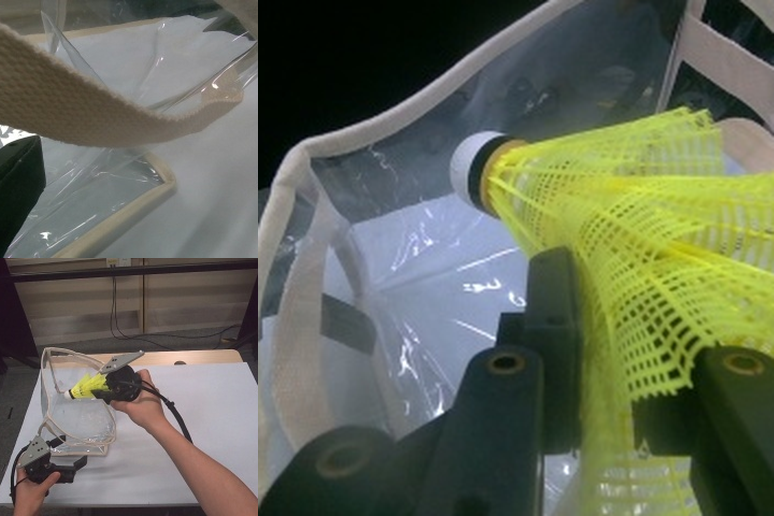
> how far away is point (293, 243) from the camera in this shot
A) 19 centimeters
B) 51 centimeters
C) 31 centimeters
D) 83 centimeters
A
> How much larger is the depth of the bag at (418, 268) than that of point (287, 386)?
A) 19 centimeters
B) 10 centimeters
A
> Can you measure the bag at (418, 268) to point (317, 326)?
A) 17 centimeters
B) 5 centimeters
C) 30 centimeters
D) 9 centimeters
A
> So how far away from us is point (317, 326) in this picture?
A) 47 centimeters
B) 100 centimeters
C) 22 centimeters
C
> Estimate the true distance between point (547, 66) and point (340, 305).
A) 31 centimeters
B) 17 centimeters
B
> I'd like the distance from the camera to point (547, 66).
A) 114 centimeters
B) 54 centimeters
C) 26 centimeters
C
